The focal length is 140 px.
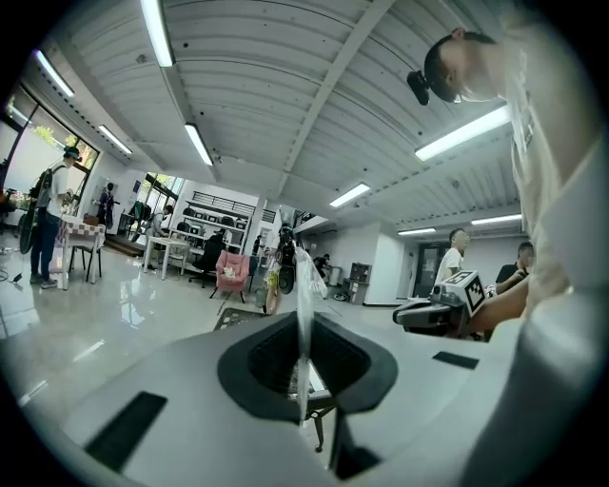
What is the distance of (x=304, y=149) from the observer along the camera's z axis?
7.405ft

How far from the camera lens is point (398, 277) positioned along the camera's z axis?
179.92 inches

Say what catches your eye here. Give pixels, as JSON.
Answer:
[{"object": "straw", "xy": [302, 315]}]

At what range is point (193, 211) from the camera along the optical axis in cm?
322.7

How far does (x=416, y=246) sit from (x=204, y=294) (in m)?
6.95

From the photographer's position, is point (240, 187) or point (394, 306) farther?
point (394, 306)

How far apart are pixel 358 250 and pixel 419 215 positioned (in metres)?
2.28

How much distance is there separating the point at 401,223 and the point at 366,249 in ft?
4.87

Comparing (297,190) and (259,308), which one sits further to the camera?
(297,190)

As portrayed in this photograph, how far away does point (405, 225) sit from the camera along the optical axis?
4.23 metres

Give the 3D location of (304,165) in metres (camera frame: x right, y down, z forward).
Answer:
(0.024, -1.588, 2.682)

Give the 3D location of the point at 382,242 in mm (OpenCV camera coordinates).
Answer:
(2559, -51, 4360)

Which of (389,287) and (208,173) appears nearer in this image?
(208,173)

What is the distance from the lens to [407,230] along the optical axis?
362.8cm

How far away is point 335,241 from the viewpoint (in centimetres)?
602.9

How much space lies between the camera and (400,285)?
4.61 meters

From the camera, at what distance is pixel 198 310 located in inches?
67.03

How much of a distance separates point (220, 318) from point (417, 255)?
6595mm
